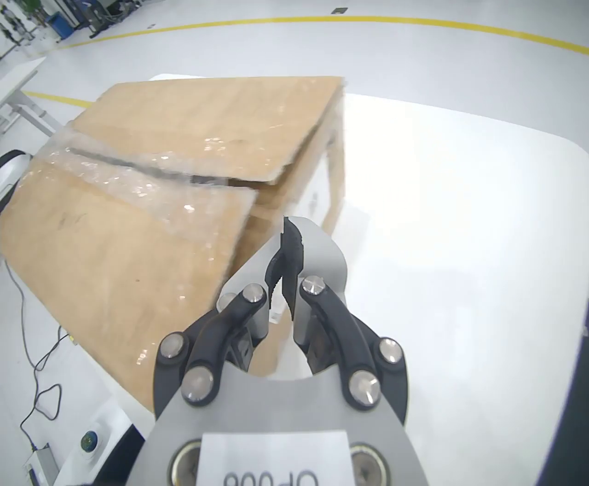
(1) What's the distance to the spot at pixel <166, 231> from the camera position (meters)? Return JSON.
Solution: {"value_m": 0.140}
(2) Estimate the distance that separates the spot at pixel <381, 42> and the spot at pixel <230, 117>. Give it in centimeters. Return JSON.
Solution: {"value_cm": 189.4}
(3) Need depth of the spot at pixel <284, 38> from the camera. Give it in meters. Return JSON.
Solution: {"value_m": 1.732}
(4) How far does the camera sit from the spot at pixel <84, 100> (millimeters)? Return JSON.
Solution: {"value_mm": 2249}
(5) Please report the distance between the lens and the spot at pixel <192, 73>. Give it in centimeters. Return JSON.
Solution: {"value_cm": 186.2}
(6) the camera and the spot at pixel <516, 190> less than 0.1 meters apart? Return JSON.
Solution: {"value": false}
